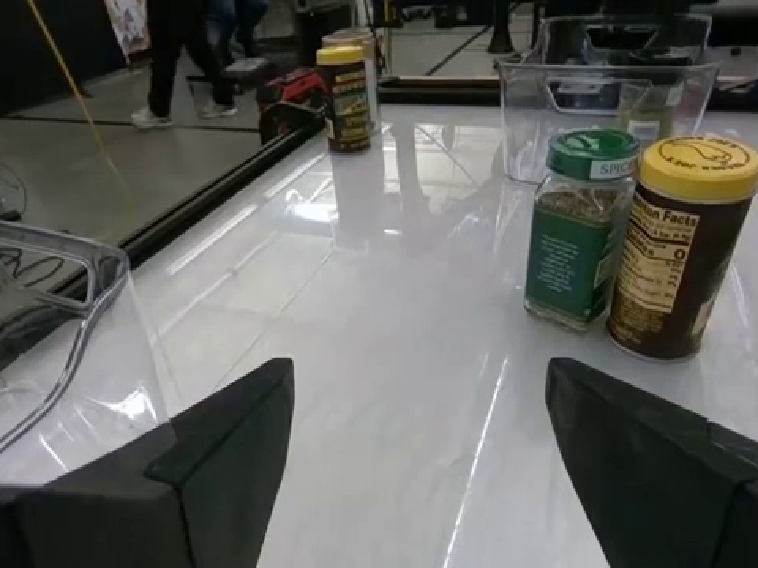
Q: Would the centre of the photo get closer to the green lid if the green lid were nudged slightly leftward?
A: Yes.
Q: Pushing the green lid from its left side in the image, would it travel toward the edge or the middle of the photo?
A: The edge.
